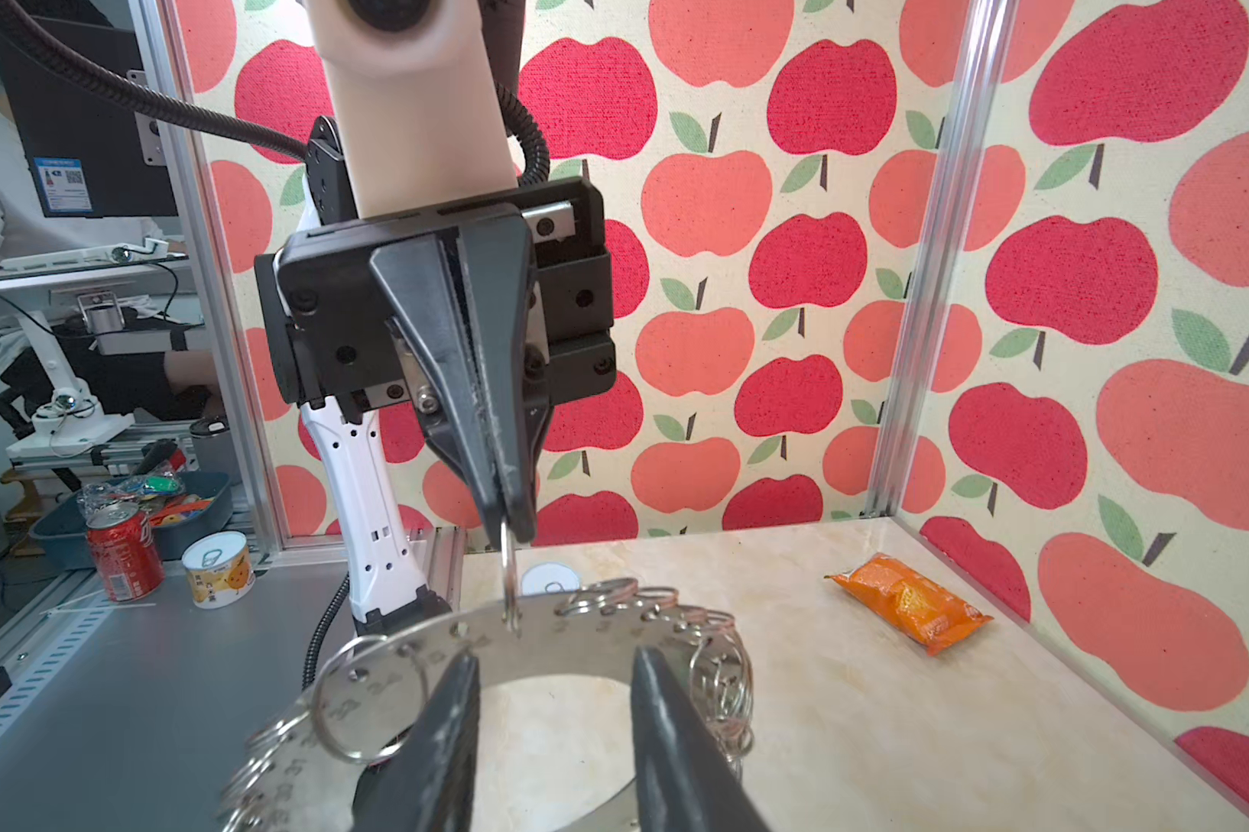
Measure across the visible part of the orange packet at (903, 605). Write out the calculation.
True size ≈ 7.4 cm
Opposite edges: (891, 625), (924, 576)
Size in the image = √((924 - 891)² + (625 - 576)²) = 59 px
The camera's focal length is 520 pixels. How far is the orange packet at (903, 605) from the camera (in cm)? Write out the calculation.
Distance from the camera = focal length · true size / size in the image = 520 · 7.4 / 59 = 65.2 cm
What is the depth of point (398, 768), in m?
0.07
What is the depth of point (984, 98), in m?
0.69
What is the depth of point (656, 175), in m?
0.70
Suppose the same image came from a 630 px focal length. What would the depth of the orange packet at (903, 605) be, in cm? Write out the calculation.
Distance from the camera = focal length · true size / size in the image = 630 · 7.4 / 59 = 79.0 cm
